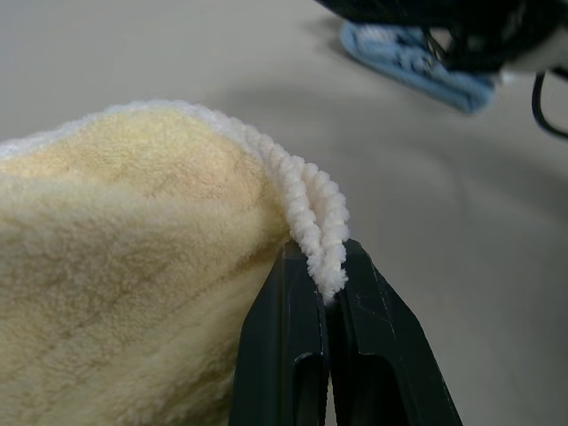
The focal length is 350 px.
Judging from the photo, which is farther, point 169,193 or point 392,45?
point 392,45

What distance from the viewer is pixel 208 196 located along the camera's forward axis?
10.3cm

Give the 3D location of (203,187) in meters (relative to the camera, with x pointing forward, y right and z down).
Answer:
(0.105, -0.024, -0.008)

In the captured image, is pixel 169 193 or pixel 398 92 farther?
pixel 398 92

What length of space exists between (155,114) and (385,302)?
0.09 meters

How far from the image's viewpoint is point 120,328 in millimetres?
79

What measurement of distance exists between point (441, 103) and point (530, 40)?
0.21 metres

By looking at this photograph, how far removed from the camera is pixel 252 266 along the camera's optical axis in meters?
0.09

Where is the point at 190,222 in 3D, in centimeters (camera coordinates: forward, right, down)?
(9.6, -2.6, 0.2)

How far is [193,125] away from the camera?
11.4cm

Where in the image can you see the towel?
(133,266)

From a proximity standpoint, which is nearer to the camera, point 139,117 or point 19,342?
point 19,342

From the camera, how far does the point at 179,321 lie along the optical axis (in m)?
0.08

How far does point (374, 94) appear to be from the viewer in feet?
1.04

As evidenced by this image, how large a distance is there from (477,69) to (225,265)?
14.4 centimetres

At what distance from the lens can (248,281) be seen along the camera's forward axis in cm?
8.9

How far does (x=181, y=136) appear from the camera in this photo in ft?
0.37

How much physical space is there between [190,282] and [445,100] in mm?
322
